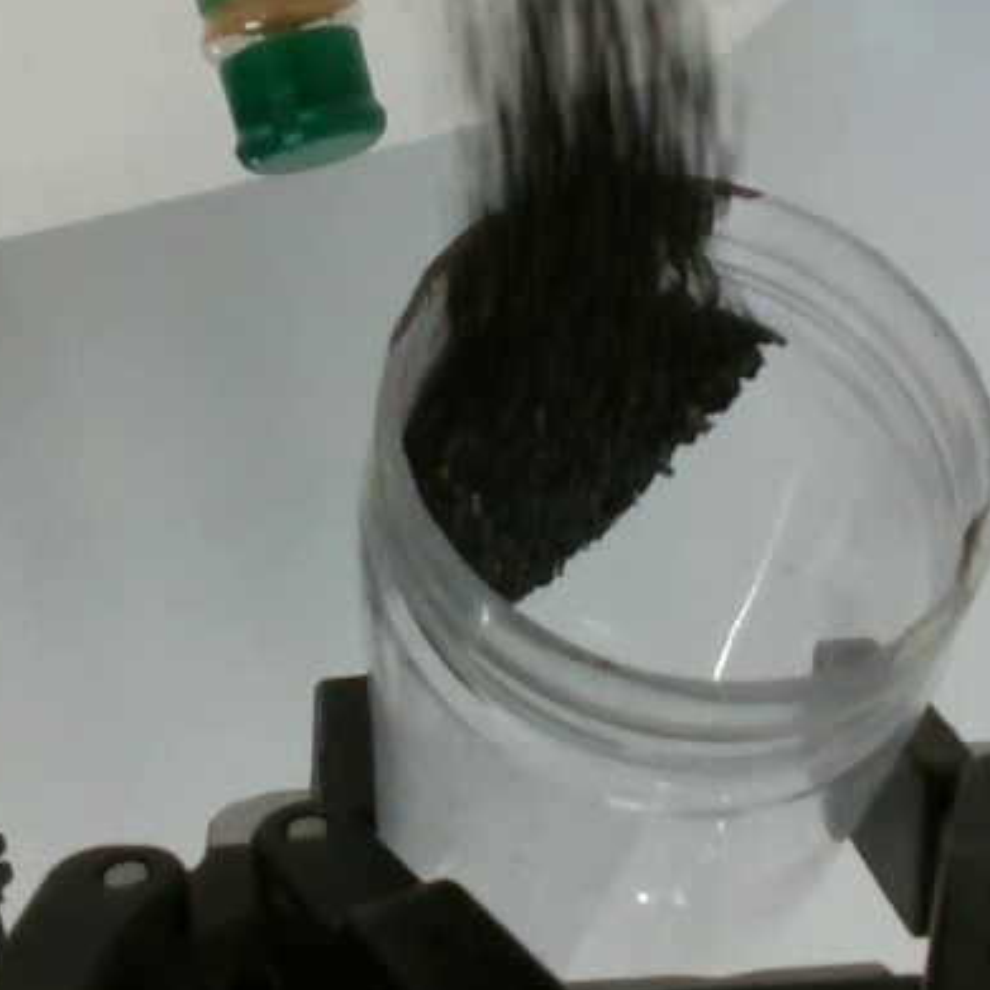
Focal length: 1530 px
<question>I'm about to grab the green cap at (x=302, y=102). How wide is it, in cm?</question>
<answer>approx. 3.1 cm</answer>
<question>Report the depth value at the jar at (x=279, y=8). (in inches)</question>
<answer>approx. 13.3 in</answer>
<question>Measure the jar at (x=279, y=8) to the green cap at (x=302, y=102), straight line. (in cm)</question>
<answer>approx. 2.1 cm</answer>
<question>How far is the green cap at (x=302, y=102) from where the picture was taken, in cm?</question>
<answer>approx. 33.8 cm</answer>
